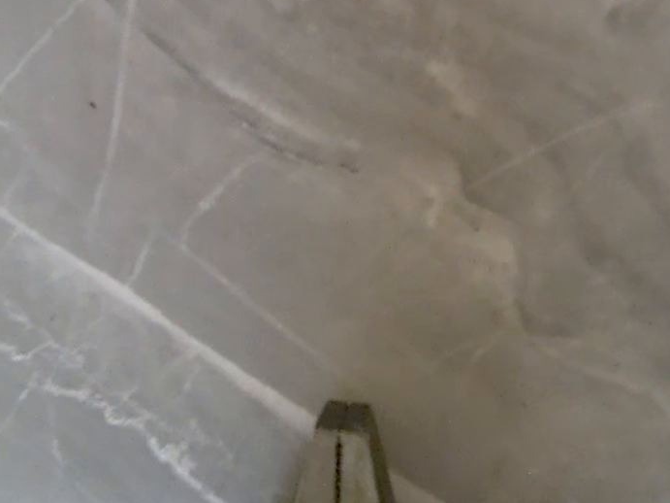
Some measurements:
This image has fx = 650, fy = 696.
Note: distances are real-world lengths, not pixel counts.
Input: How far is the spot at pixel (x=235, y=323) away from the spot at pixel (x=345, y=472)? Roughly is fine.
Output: 0.03 m
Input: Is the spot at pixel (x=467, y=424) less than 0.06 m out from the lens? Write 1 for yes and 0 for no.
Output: 0
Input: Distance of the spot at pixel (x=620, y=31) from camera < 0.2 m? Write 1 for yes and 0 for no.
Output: 1
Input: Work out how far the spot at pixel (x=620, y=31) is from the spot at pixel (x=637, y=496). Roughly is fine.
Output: 0.06 m
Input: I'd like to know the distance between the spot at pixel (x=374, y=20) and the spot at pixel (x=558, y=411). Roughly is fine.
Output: 0.06 m
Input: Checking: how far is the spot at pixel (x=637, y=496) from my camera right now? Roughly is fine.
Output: 0.09 m
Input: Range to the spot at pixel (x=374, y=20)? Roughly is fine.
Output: 0.09 m
